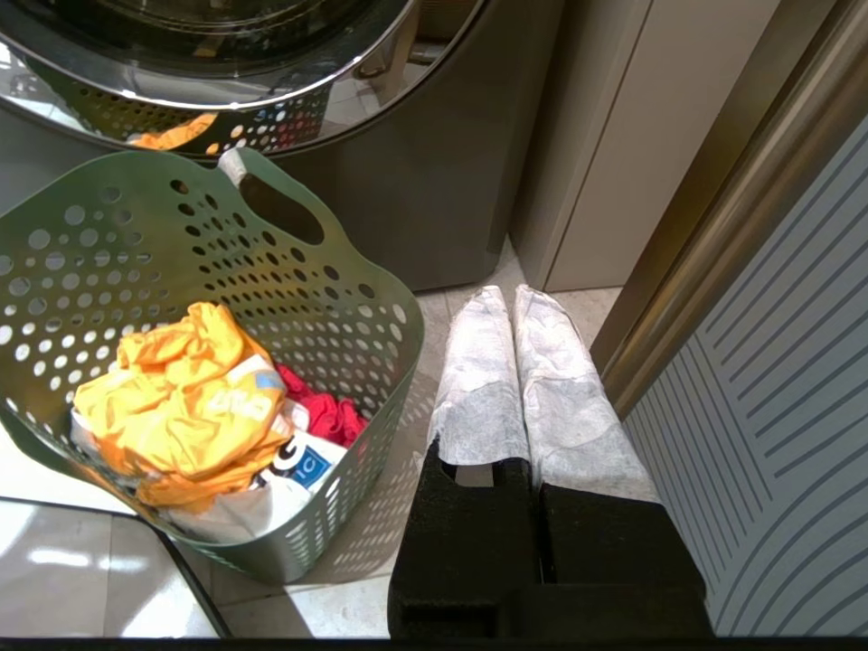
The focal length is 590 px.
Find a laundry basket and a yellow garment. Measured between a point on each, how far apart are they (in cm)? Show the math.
Laundry basket: pixel (139, 240), depth ≈ 64.2 cm
Yellow garment: pixel (180, 417), depth ≈ 63.0 cm
Difference across the image ≈ 19.9 cm
Depth difference = 64.2 − 63.0 = 1.2 cm
Total distance = √(difference across the image² + depth difference²) = √(19.9² + 1.2²) = 19.9 cm
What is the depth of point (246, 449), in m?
0.630
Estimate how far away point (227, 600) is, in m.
0.641
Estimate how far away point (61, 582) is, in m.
0.633
